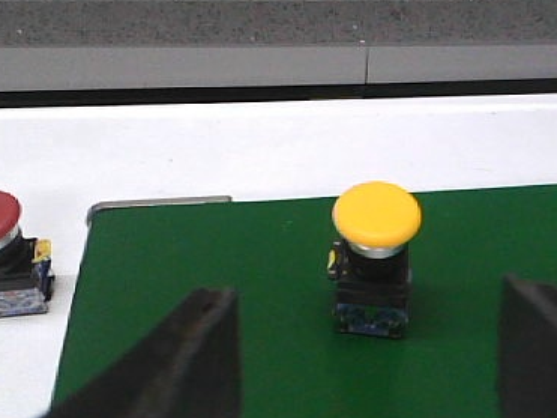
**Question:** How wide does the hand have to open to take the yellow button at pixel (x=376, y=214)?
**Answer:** About 0.040 m

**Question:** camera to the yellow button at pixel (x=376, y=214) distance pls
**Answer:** About 0.330 m

